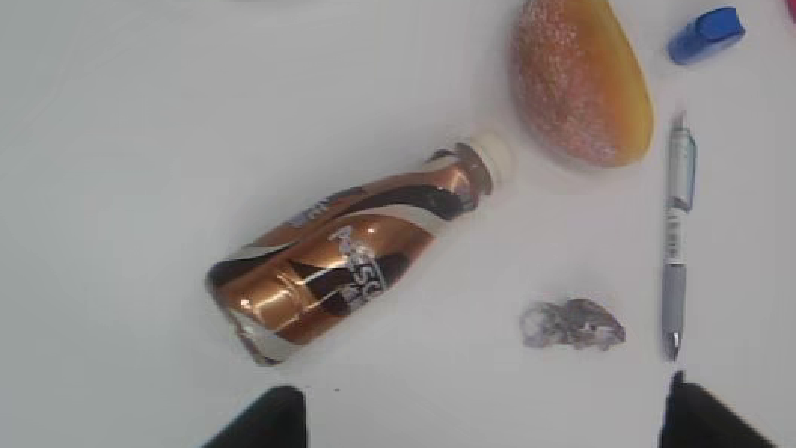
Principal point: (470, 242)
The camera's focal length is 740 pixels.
What move, in inches along the camera axes (x right, y down, z forward), would bring the gripper's fingertips exactly to the bread?
=> (2.2, -4.2, 10.4)
Along the camera's axes (x right, y down, z forward), how many inches is the bottle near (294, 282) from the gripper's fingertips in x, in y, and in z? Make each value positive if it lies on that axis's positive side of the fingertips.
=> (-3.3, -0.5, 8.7)
